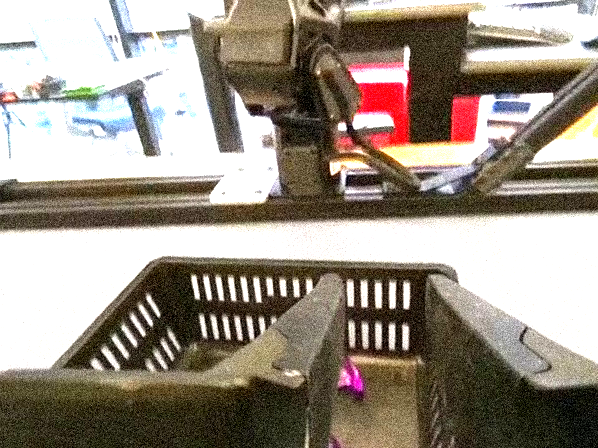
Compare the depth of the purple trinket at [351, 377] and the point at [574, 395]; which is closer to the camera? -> the point at [574, 395]
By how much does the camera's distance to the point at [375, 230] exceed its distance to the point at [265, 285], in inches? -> 4in
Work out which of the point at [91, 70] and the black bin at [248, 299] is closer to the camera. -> the black bin at [248, 299]
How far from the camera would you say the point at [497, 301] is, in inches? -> 9in
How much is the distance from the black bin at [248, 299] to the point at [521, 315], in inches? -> 6in
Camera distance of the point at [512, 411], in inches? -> 2in
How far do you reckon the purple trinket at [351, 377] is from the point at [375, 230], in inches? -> 6in
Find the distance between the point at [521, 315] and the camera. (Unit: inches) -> 8in
